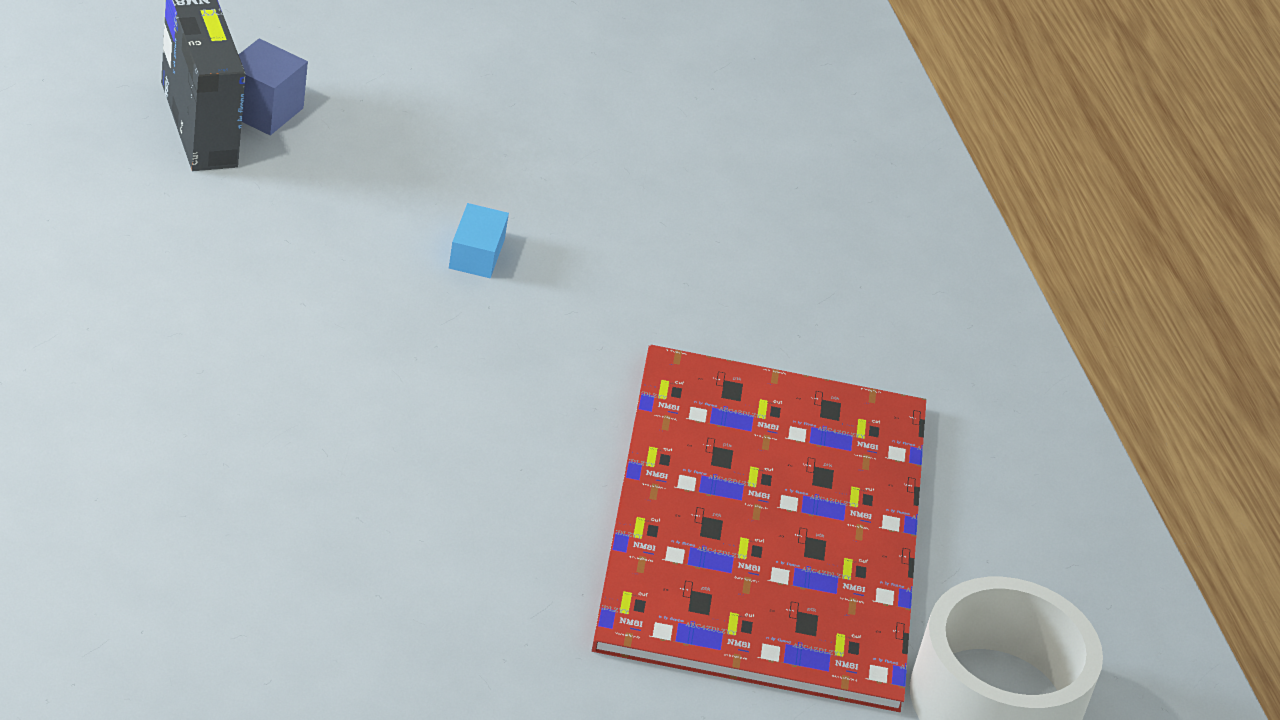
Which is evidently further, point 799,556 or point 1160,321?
point 1160,321

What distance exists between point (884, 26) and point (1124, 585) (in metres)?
0.537

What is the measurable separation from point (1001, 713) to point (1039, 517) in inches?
8.01

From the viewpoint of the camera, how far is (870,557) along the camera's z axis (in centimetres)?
164.7

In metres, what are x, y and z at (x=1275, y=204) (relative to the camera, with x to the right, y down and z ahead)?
(0.673, -0.165, 3.131)

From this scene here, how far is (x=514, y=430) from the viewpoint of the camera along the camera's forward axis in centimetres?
169.4

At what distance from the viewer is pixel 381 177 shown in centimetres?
184.9

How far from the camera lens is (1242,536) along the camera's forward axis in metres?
2.733

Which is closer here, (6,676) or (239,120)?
(6,676)

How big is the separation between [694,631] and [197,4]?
1.753 ft

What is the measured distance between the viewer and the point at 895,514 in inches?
66.01

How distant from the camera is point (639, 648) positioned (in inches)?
61.77

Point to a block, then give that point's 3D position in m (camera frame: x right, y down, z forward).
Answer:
(478, 240), at (-0.098, -0.072, 1.784)

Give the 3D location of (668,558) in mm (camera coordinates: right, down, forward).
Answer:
(16, 109, 1623)

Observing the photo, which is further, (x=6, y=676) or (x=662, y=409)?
(x=662, y=409)

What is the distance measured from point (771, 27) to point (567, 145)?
0.213 metres

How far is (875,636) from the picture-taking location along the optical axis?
1602 mm

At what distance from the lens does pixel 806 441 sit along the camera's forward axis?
5.614 ft
